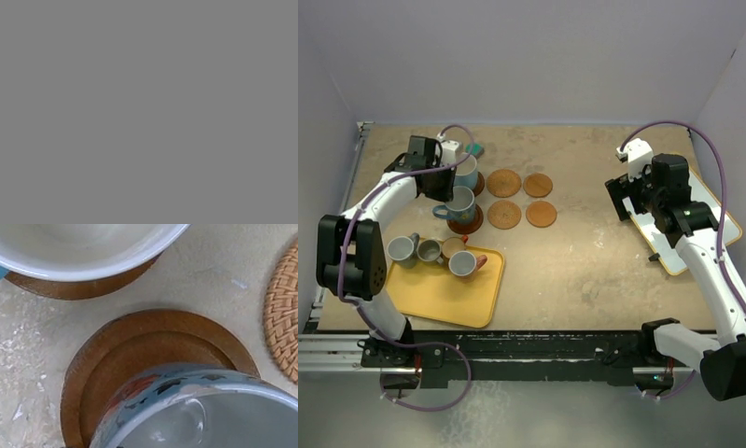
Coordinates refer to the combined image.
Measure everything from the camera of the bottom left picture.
The estimated depth of the dark coaster near column 131, row 343 from the camera is 0.219 metres.
Point column 46, row 342 has a depth from the camera of 0.222 metres.
The distance from point column 12, row 400 to the dark coaster near column 131, row 343 is 0.071 metres.
As the crow flies, point column 9, row 303 to point column 235, row 366 is 0.122 metres.
From point column 7, row 283 to point column 193, row 271 it is 0.096 metres.
The actual distance between point column 46, row 342 and point column 35, row 284 is close to 0.031 metres.
From where the picture was taken, point column 12, row 400 is about 0.222 metres away.
